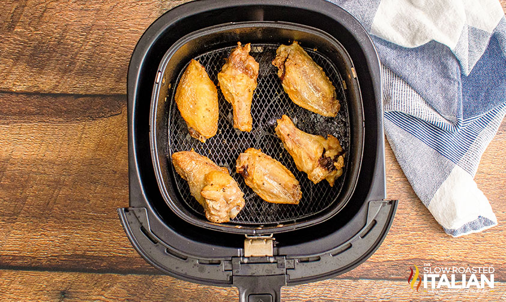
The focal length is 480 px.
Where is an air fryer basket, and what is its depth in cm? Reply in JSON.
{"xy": [263, 124], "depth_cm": 49.9}
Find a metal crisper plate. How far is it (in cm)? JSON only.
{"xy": [262, 137], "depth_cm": 49.8}
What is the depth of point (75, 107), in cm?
54.6
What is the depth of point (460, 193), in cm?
51.9
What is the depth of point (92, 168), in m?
0.54
